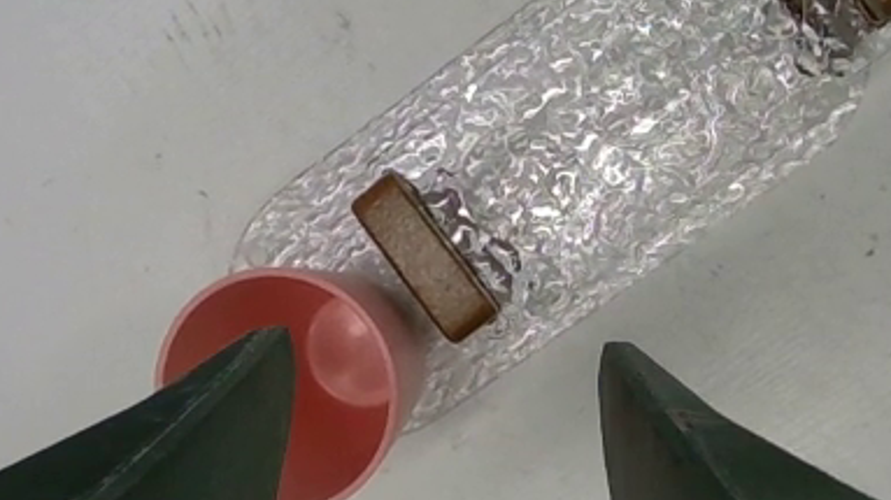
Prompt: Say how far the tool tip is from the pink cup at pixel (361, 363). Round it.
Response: Approx. 24 centimeters.

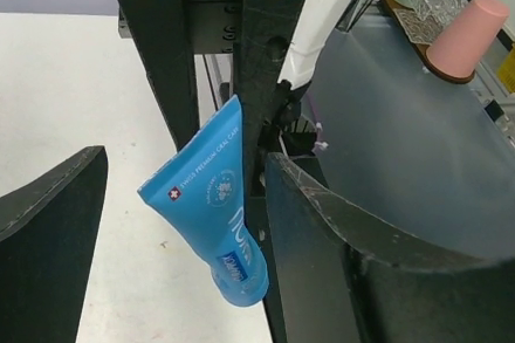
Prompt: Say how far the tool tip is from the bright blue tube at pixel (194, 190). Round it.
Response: Approx. 1 centimeter.

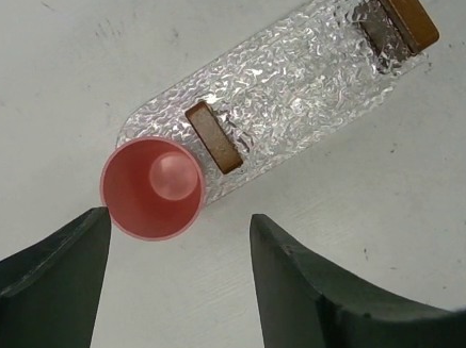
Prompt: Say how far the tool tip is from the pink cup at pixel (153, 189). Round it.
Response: Approx. 26 centimeters.

